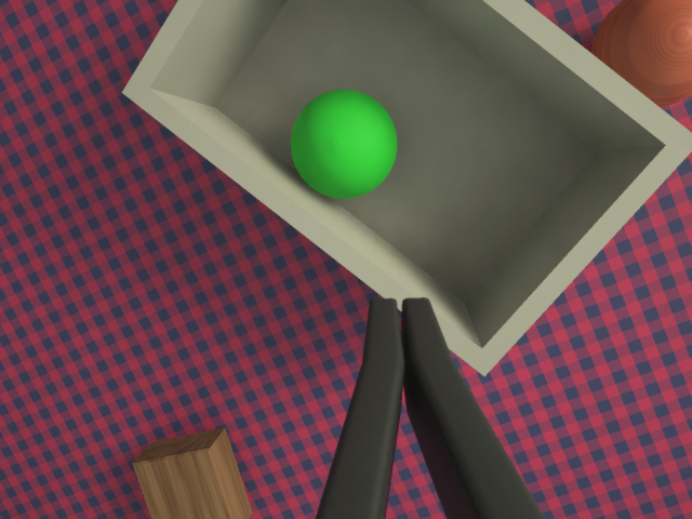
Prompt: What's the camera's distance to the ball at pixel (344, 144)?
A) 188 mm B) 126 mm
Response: A

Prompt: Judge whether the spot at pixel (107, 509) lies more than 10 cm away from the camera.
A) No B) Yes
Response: B

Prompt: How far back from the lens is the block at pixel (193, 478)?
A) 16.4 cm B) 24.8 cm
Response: B

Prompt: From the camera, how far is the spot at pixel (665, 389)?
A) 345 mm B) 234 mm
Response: B

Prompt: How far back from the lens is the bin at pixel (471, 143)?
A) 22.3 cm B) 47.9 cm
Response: A

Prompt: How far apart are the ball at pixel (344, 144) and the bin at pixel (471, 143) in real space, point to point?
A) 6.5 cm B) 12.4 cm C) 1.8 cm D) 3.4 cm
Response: A

